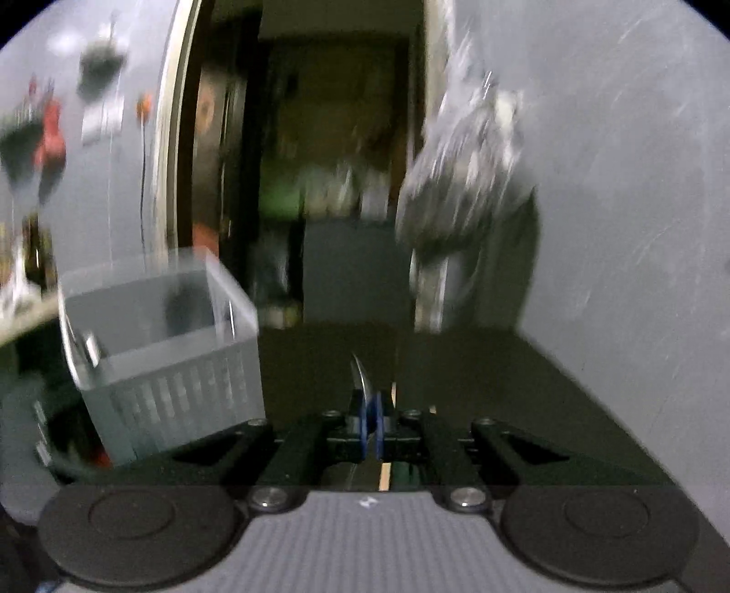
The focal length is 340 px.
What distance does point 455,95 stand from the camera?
1.999 feet

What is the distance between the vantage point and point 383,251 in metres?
1.178

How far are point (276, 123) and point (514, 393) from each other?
1978 millimetres

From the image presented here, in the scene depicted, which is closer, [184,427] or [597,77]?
[184,427]

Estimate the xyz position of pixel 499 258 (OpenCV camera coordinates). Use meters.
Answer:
(0.278, -0.133, 0.685)

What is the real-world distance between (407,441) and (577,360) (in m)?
0.431

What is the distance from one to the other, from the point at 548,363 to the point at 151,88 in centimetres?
112.3

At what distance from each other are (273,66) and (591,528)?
2315 millimetres

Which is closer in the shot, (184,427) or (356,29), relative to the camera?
(184,427)

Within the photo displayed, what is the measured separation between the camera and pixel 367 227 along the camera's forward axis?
114.4 centimetres

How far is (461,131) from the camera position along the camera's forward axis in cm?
48.6

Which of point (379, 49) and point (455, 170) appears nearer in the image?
point (455, 170)

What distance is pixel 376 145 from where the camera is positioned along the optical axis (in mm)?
1808

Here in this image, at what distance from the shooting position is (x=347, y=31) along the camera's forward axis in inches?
57.41

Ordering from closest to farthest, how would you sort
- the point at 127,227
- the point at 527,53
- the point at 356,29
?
the point at 527,53 < the point at 127,227 < the point at 356,29

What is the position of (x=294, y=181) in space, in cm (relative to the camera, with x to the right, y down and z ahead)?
(-45.2, -81.8, 185.4)

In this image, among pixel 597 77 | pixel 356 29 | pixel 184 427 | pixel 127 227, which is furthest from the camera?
pixel 356 29

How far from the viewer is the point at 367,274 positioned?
3.934 ft

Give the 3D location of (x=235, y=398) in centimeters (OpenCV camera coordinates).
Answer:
(-8.1, 4.7, 18.7)

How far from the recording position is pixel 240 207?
149.8cm

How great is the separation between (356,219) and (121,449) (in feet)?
6.331

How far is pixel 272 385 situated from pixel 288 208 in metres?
1.636

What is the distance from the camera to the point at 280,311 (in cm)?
169.7
